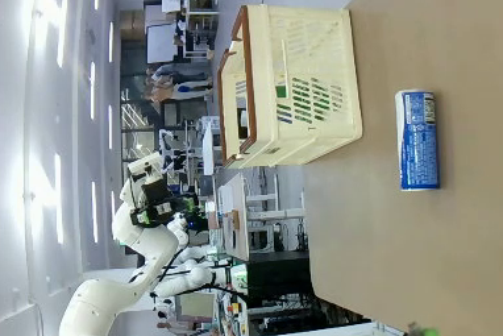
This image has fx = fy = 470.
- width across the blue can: 0.05 meters
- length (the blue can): 0.13 meters
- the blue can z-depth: 0.59 meters
